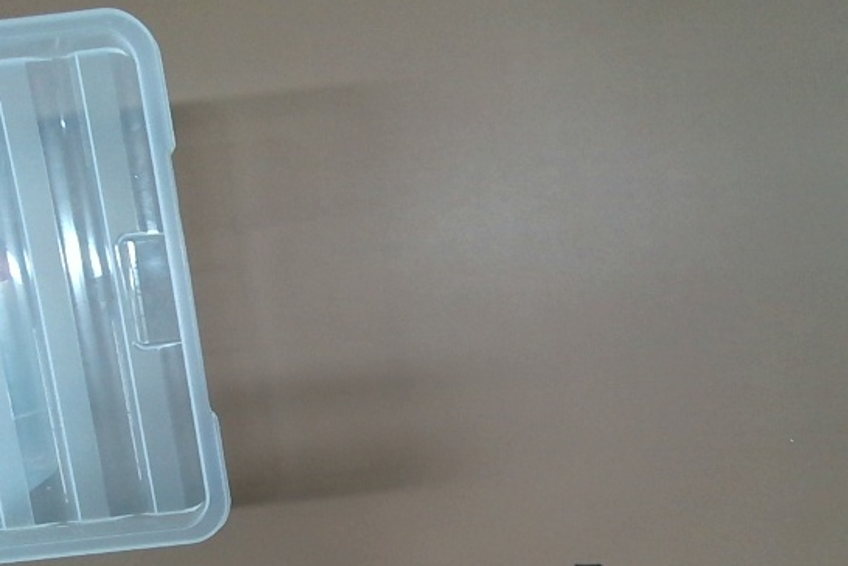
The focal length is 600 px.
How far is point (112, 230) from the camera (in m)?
0.48
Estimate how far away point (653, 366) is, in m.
0.63
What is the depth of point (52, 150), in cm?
47.3
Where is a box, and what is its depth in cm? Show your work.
Location: (79, 445)
Edges: (29, 19), (84, 552)
Apparent size = √((84 - 29)² + (552 - 19)²) = 536 px
True size ≈ 40.1 cm
Depth = focal length · true size / apparent size = 600 · 40.1 / 536 = 44.9 cm
